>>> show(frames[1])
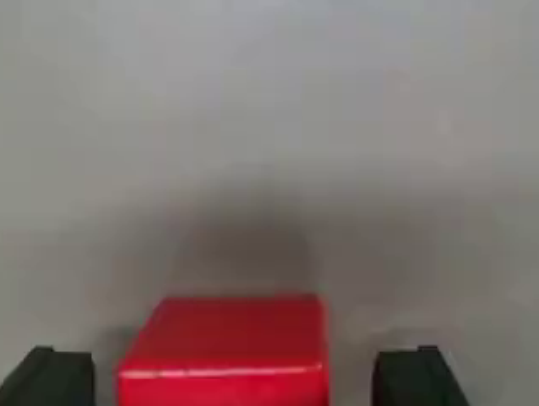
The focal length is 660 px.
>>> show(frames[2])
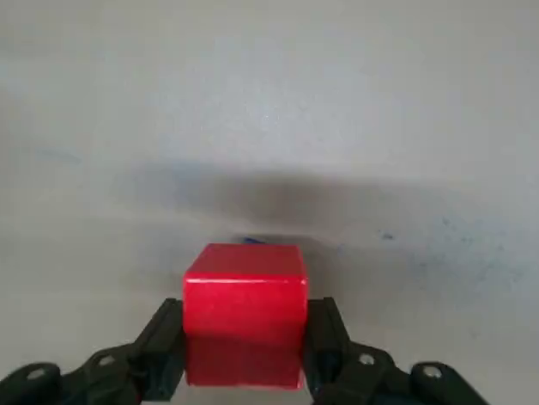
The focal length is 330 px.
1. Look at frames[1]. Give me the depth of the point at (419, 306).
The camera is 7.7 in from the point at (419, 306).
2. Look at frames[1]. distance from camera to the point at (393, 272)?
The depth is 7.7 in.
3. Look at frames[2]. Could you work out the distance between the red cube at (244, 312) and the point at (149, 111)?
~6.3 in
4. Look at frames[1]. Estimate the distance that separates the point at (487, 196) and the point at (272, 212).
~2.5 in
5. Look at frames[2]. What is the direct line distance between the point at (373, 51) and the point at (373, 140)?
That's roughly 2.2 in.
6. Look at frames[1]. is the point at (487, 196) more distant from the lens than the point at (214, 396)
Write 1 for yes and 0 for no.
1
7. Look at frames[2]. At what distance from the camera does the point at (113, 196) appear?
Somewhere near 9.1 in.
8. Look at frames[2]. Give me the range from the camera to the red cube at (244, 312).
Somewhere near 4.8 in.
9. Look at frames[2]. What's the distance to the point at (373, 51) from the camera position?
8.3 in from the camera.
